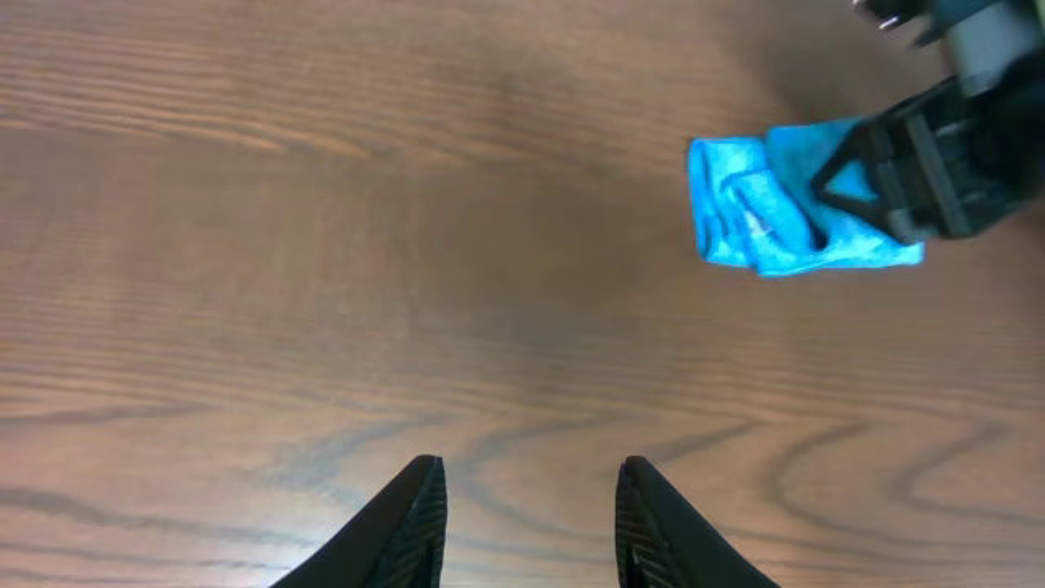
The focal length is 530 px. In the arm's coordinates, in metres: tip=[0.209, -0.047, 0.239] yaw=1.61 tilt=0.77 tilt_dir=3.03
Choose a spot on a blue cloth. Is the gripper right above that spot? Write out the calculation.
Blue cloth: pixel (771, 231)
Spot straight below the gripper: (464, 467)
Gap right in the picture: about 0.206 m
Gap up in the picture: about 0.160 m
Picture right, in the arm's axes = (cos(yaw), sin(yaw)) = (cos(1.61), sin(1.61)) = (-0.039, 0.999)
Picture up, in the arm's axes = (-sin(yaw), cos(yaw)) = (-0.999, -0.039)
Move = gap right * picture right + gap up * picture up = 0.206 * (-0.039, 0.999) + 0.160 * (-0.999, -0.039) = (-0.168, 0.200) m
Goal = tip + move = (0.209, -0.047) + (-0.168, 0.200) = (0.041, 0.153) m
Length of the move = sqrt((-0.168)^2 + 0.200^2) = 0.261 m
Lined up (within 0.02 m)? 0.261 >= 0.02, so no
